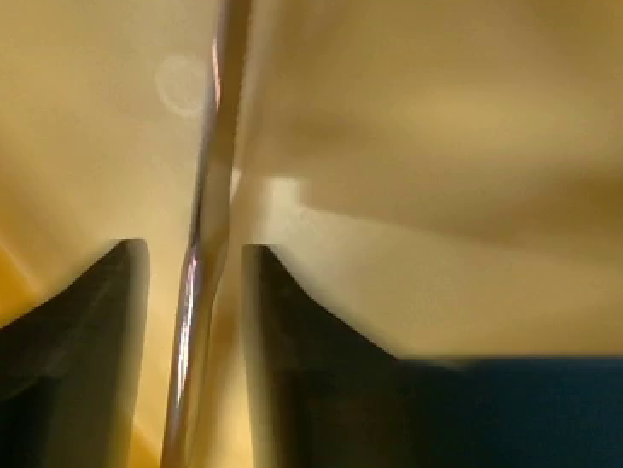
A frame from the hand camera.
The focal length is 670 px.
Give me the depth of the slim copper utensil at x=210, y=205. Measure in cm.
about 17.4 centimeters

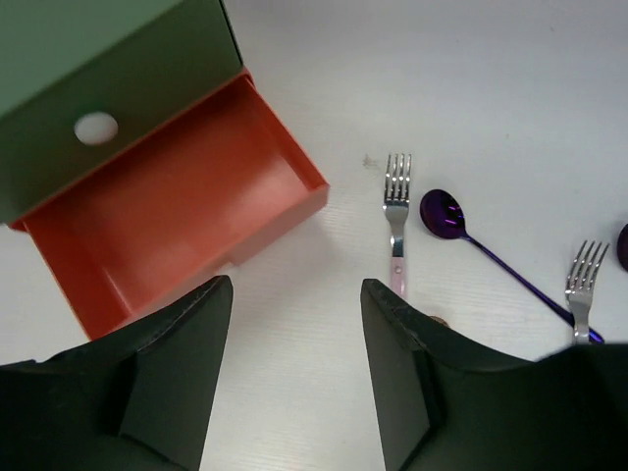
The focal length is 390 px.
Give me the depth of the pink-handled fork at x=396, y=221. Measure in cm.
about 37.2 centimeters

